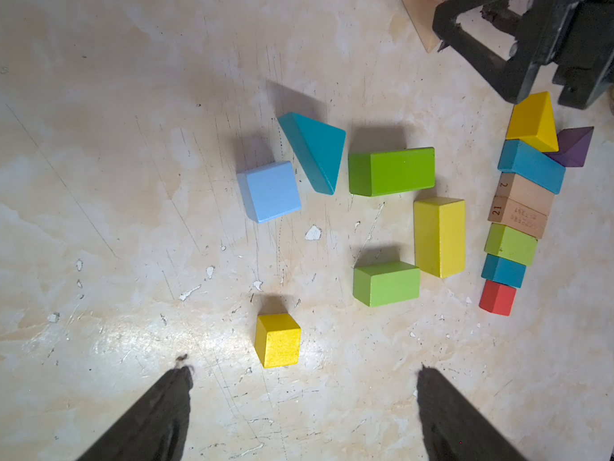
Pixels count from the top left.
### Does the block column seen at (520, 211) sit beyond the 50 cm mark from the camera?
No.

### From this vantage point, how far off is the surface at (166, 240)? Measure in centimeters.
Maybe 18.9 cm.

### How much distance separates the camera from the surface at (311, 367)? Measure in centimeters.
Approximately 25.3 cm.

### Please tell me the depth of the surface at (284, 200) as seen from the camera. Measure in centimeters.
Roughly 18.7 cm.

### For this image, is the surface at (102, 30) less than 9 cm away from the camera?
No.

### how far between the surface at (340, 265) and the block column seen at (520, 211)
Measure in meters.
I'd say 0.207 m.

